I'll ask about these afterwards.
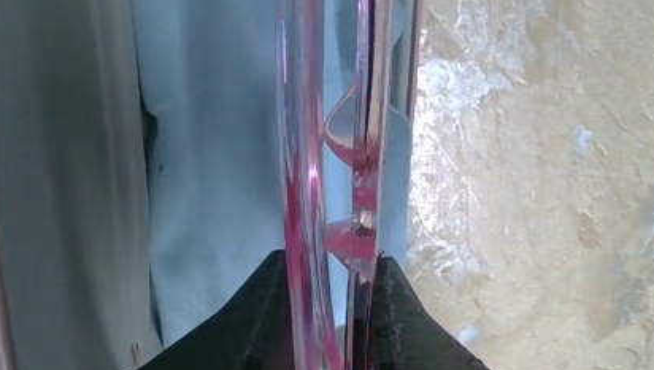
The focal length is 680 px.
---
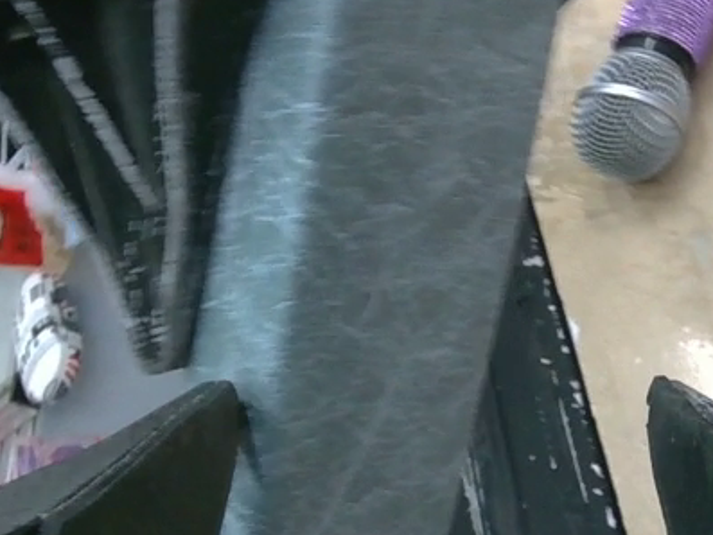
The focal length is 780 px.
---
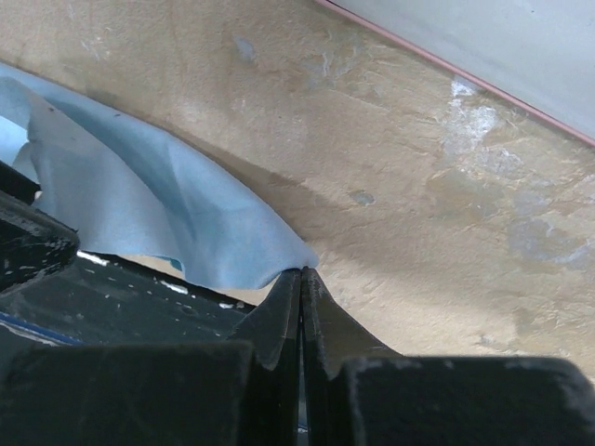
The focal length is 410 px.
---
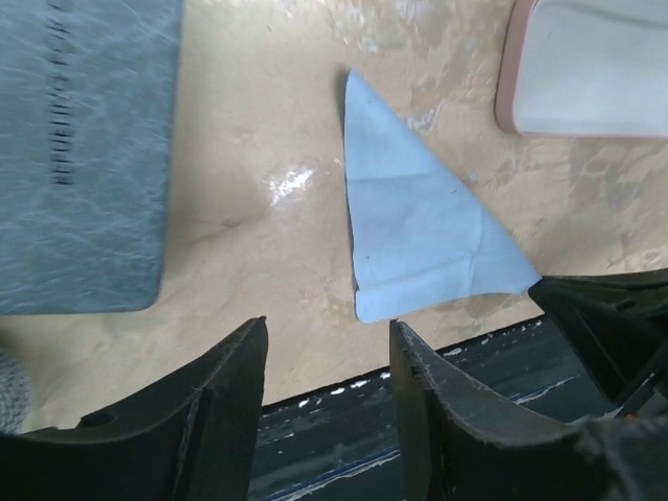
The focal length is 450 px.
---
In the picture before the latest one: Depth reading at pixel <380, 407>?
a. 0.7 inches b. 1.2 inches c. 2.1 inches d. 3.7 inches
b
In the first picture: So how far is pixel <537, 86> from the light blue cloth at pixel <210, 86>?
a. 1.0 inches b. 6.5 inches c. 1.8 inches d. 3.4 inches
d
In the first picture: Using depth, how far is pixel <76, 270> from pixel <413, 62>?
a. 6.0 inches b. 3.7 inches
b
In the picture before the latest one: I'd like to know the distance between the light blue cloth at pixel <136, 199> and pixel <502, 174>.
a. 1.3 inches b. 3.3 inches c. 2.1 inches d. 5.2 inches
d
